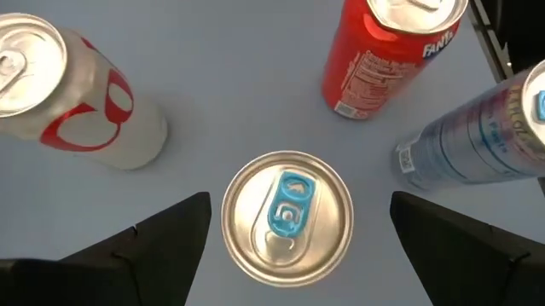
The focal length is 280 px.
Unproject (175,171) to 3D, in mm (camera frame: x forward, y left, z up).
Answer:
(237, 83, -16)

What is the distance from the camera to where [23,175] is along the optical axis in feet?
0.76

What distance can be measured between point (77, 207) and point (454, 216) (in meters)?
0.26

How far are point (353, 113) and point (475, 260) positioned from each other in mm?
175

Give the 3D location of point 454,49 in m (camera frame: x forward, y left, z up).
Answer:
(0.271, -0.181, 0.104)

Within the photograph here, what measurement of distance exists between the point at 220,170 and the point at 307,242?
0.517ft

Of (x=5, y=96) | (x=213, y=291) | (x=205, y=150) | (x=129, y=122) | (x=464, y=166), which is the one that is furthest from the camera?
(x=205, y=150)

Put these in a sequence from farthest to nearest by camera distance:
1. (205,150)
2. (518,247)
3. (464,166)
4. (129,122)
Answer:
(205,150), (129,122), (464,166), (518,247)

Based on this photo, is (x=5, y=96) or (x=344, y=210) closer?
(x=344, y=210)

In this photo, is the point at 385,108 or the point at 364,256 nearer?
the point at 364,256

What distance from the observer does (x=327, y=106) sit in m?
0.26

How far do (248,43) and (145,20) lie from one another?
0.344 ft

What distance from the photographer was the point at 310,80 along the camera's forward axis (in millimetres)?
261

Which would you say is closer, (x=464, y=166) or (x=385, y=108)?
(x=464, y=166)

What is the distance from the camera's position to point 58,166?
0.770ft

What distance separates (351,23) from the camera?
0.15 meters

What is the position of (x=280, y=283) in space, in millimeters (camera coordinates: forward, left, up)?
(89, -3, -43)

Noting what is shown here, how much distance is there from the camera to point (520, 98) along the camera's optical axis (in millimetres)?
120

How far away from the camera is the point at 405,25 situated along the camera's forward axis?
13.6cm

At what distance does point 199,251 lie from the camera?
0.307ft

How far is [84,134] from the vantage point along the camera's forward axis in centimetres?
15.8

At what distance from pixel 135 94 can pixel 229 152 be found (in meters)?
0.09

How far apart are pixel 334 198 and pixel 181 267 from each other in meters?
0.05
